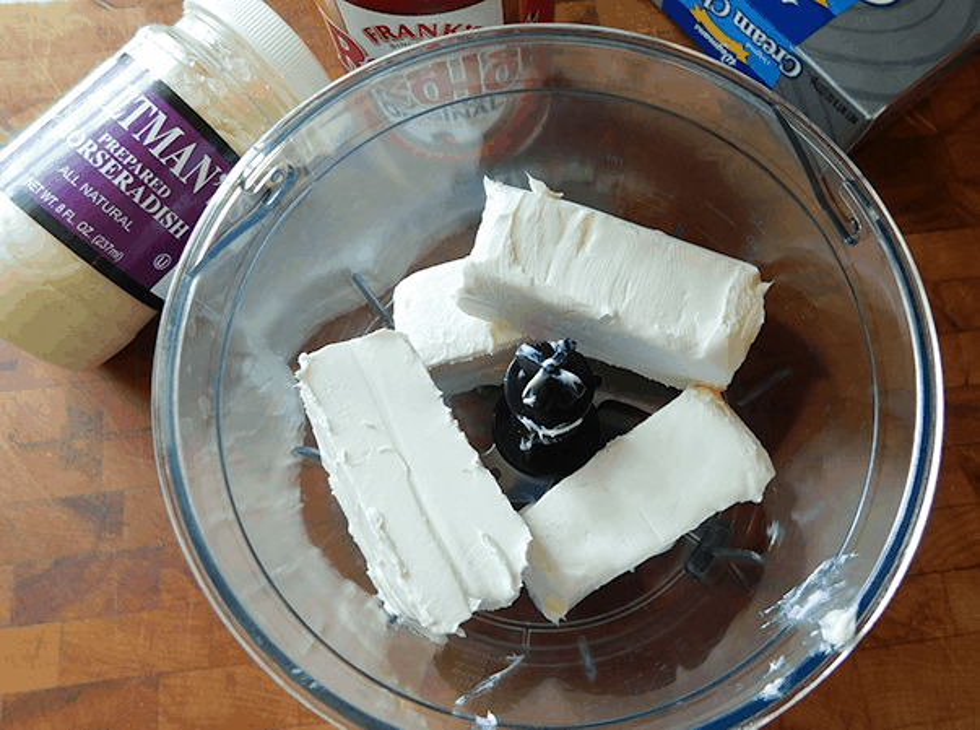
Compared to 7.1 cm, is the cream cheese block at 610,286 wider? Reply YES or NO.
NO
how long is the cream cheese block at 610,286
9.8 cm
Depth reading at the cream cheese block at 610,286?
35.0 cm
